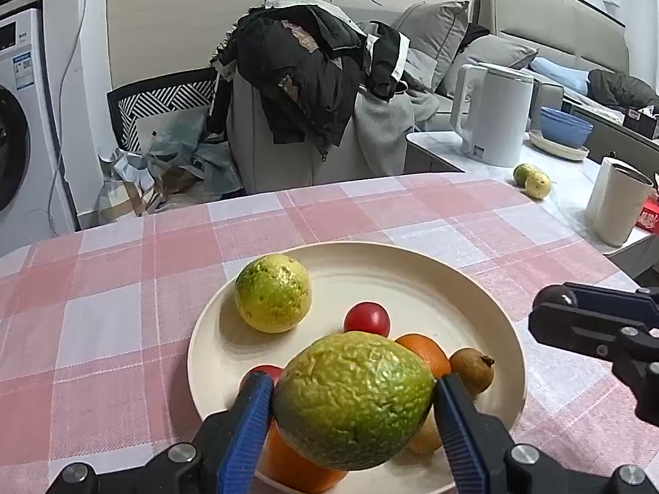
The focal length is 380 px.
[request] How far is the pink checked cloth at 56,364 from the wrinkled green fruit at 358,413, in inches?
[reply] About 9.5 in.
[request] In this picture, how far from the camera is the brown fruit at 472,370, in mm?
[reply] About 200 mm.
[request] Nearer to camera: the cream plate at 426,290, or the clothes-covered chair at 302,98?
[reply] The cream plate.
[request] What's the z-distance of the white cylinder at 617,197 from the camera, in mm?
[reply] About 509 mm.
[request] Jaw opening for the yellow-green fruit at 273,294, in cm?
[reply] About 4.9 cm.
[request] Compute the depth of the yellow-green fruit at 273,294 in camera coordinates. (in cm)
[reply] About 21.6 cm.
